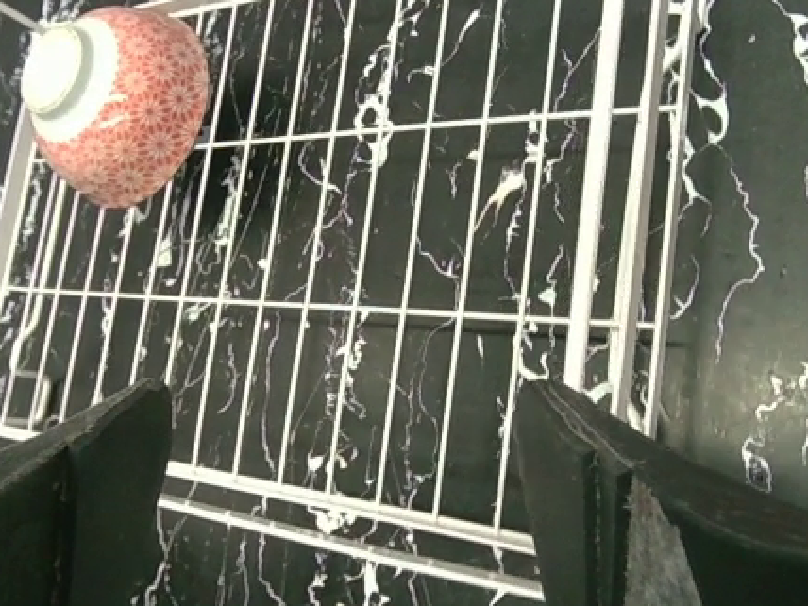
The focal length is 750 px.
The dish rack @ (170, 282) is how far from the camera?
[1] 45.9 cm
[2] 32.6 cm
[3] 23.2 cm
1
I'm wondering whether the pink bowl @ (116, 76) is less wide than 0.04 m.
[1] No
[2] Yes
1
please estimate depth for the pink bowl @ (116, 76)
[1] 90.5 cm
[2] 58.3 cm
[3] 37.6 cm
3
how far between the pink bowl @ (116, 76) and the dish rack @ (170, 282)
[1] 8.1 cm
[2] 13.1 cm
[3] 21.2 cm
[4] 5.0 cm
2
